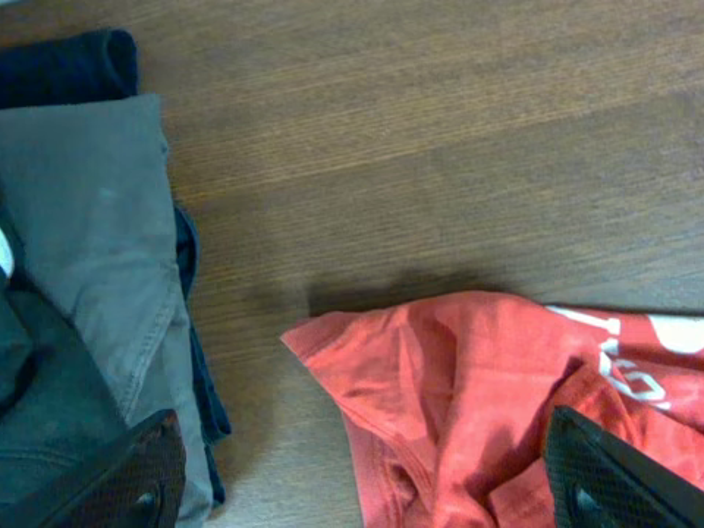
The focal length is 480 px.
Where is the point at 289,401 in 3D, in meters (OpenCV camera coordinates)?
(-0.039, 0.085, 0.298)

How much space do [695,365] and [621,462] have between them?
0.253 meters

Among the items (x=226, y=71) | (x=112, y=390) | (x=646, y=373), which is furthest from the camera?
(x=226, y=71)

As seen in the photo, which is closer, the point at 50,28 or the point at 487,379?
the point at 487,379

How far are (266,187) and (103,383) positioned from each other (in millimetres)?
139

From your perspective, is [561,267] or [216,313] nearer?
[561,267]

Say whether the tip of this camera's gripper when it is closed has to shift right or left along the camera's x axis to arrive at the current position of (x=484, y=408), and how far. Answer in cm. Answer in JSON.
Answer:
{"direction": "right", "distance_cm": 6.3}

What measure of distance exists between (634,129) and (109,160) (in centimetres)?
28.3

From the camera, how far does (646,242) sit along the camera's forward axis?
271 mm

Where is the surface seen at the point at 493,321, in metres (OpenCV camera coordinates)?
(0.075, 0.030, 0.248)

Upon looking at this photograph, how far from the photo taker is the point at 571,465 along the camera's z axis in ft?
0.270

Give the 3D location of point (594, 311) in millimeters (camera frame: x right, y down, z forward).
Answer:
(143, 28, 274)

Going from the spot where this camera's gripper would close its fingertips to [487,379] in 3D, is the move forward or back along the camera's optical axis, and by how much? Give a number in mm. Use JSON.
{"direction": "forward", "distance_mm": 142}

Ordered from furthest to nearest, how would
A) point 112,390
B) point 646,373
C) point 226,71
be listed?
point 226,71 > point 646,373 > point 112,390

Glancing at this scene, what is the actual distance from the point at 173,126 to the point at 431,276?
18.3 centimetres

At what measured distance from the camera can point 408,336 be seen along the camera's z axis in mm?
260

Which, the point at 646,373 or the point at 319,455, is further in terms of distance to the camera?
the point at 319,455

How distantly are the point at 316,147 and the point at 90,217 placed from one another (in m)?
0.128

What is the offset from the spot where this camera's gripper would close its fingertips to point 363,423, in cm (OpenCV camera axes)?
(0.4, 5.0, 15.5)

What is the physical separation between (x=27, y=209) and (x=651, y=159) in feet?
1.077

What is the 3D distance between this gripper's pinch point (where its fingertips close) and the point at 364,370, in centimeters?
15.9

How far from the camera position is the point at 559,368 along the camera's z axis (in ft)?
0.805

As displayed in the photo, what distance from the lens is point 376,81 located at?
0.927ft

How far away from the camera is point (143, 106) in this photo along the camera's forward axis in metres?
0.240

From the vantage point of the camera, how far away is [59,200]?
0.225m

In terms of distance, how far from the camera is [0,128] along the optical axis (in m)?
0.229

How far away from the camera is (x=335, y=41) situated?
0.931ft
